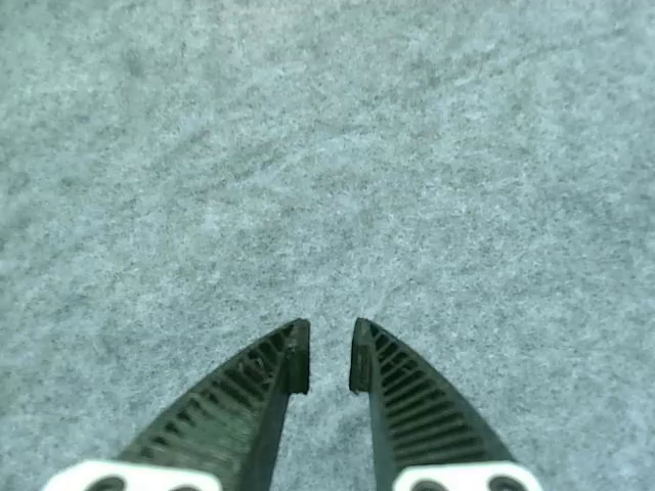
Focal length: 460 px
Estimate the true distance between the point at (x=552, y=160) and the point at (x=366, y=210). Measure in centimeters. 6.7
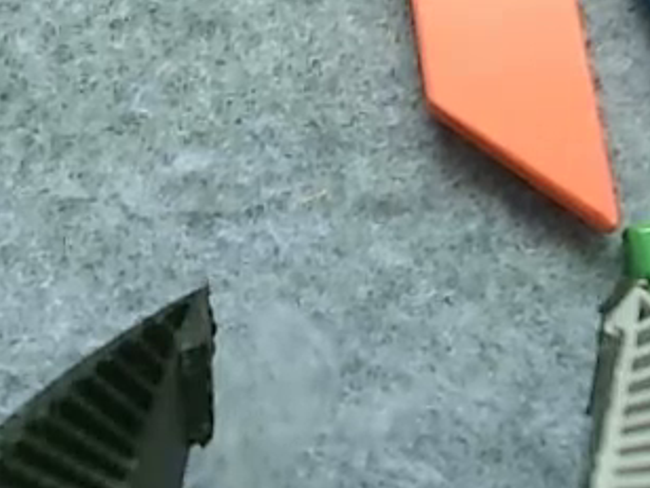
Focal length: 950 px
Estimate the true distance between the point at (x=87, y=419) and the point at (x=266, y=429). Measure in centimeters. 5.5
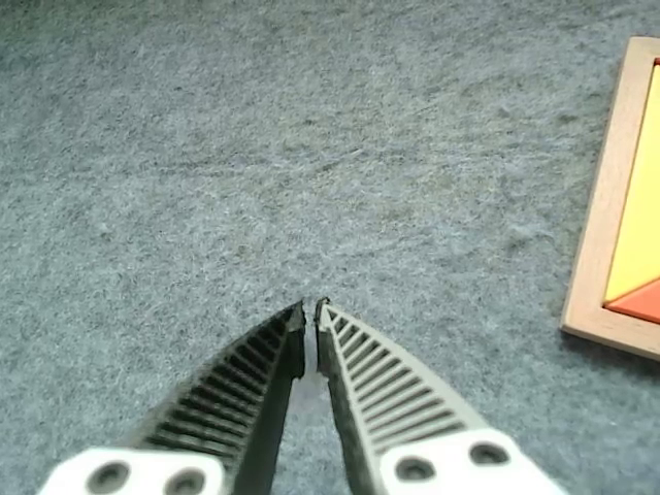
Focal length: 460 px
Estimate the true distance between the point at (x=502, y=449) and the point at (x=76, y=480). Measure in centimeters. 6.6
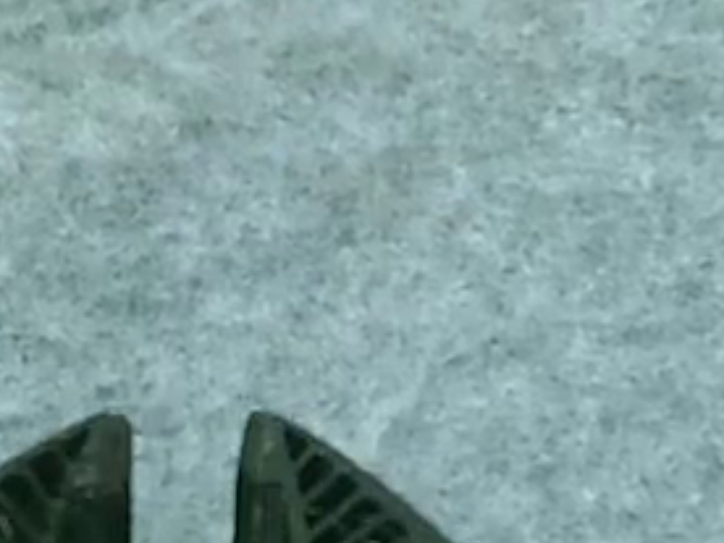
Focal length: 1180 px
Estimate the true distance between the point at (x=77, y=100) and the point at (x=276, y=148). Measure in centimeters. 2.9
